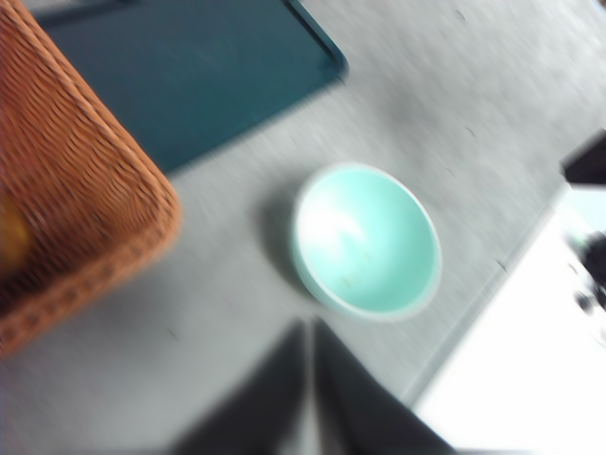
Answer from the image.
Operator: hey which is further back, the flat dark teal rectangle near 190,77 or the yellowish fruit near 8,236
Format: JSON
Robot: {"estimate": "flat dark teal rectangle"}
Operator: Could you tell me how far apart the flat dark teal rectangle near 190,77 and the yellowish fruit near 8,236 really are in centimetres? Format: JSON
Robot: {"estimate_cm": 19.9}
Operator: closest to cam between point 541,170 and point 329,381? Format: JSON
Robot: {"estimate": "point 329,381"}
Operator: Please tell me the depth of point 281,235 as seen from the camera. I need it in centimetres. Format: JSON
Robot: {"estimate_cm": 35.1}
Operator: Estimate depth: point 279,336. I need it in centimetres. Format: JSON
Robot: {"estimate_cm": 31.8}
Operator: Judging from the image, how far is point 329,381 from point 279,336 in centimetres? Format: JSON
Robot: {"estimate_cm": 23.8}
